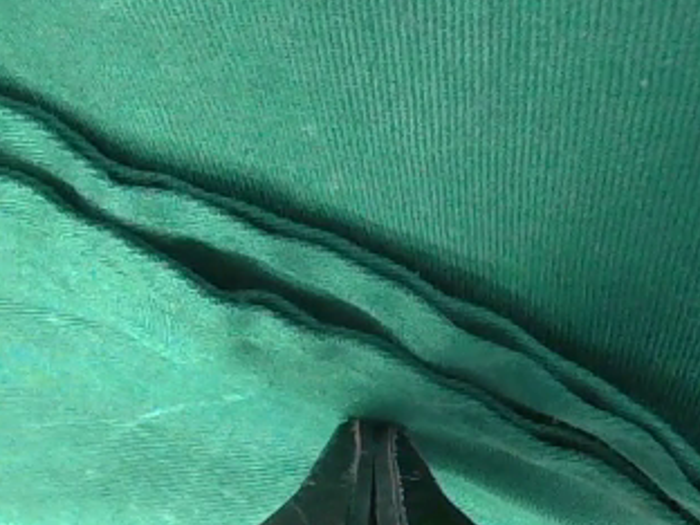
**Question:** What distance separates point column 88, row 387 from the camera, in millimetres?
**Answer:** about 162 millimetres

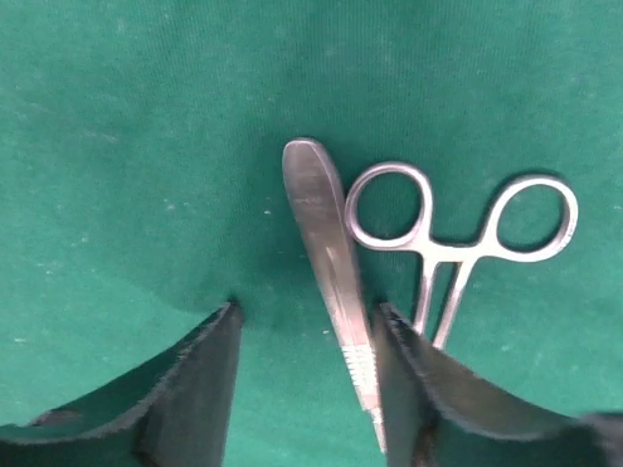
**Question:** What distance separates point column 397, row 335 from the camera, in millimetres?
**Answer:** about 115 millimetres

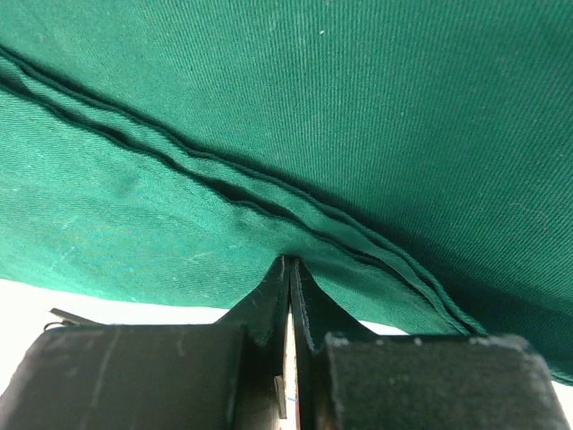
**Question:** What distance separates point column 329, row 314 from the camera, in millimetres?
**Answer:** about 84 millimetres

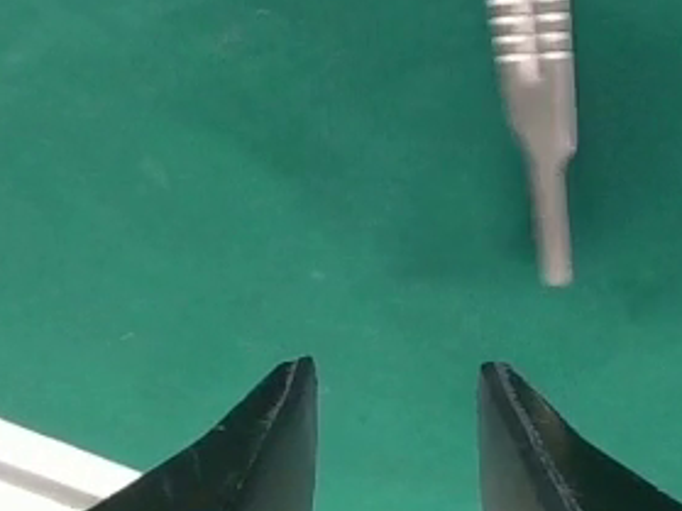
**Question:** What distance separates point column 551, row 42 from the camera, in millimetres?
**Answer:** about 130 millimetres

